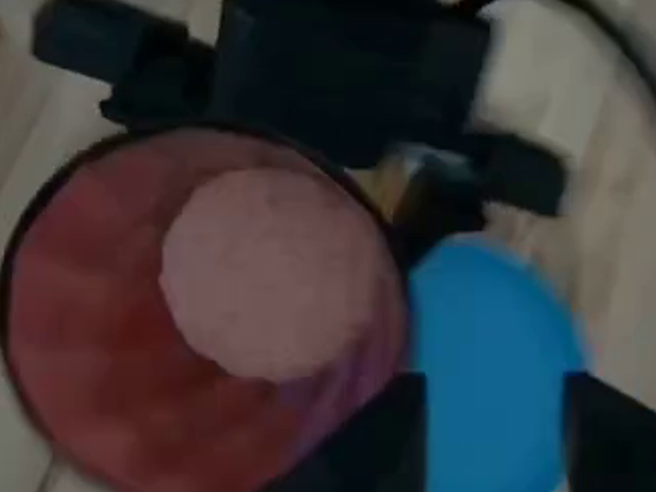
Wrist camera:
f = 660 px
Point 88,65 is at a depth of 22.4 centimeters.
Point 300,486 is at a depth of 6.7 centimeters.
Point 294,88 is at a depth of 19.0 centimeters.
Point 329,122 is at a depth of 19.3 centimeters.
Point 331,136 is at a depth of 19.5 centimeters.
Point 527,288 is at a depth of 44.5 centimeters.
The image puts point 551,308 at a depth of 43.9 centimeters.
